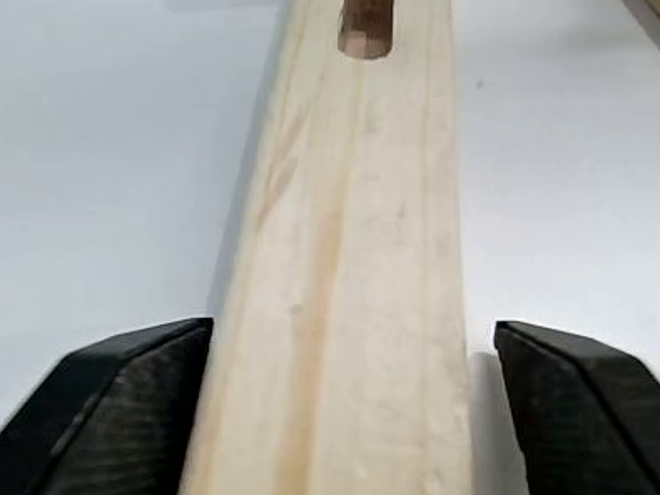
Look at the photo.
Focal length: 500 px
Which is farther from the spot the photo was taken from, the spot at (x=530, y=363) or the spot at (x=192, y=194)? Answer in a sentence.

The spot at (x=192, y=194) is further.

How far does the spot at (x=420, y=301) lie from the point of view of this shot? Roughly is fine. Answer in a sentence.

The camera is 8 cm from the spot at (x=420, y=301).

How far back from the lens is the spot at (x=408, y=418)? Roughly is fine. Tell me briefly.

Approximately 7 cm.

